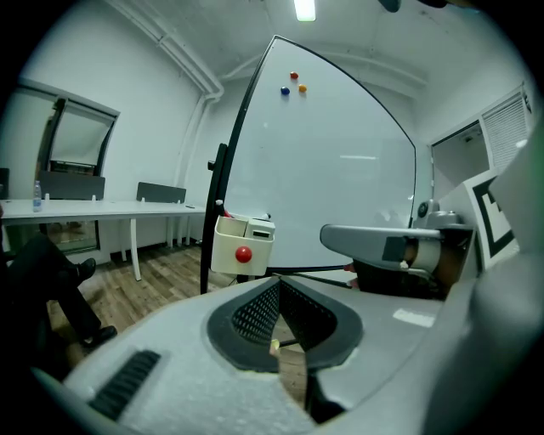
What's the z-distance of the spot at pixel (x=205, y=148) from the camera (cm)? 200.9 cm
The spot at pixel (x=330, y=198) is how far from the spot at pixel (x=300, y=98) (cm)? 34.1 cm
For this image, determine the depth of the spot at pixel (x=162, y=281). I need it in cm. 107.2 cm
Distance of the spot at pixel (x=330, y=198) from the lens (cm)? 39.0 cm
